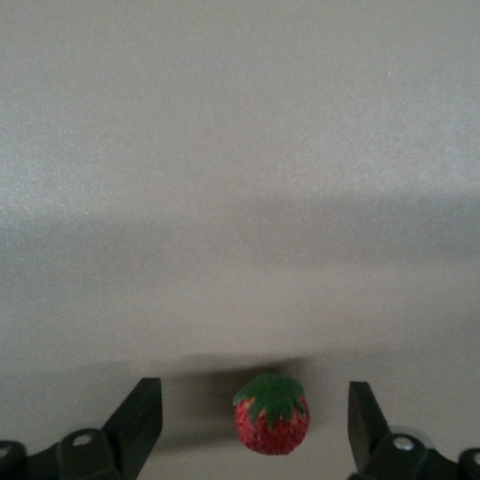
> wrist camera vertical offset from the gripper's centerline to the strawberry at x=271, y=405
Answer in m. Answer in JSON. Positive means up.
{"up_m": 0.005}
> how far left-right is the strawberry at x=271, y=405 relative to the hand
Answer in m. Answer in JSON. Positive means right.
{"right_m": 0.007}
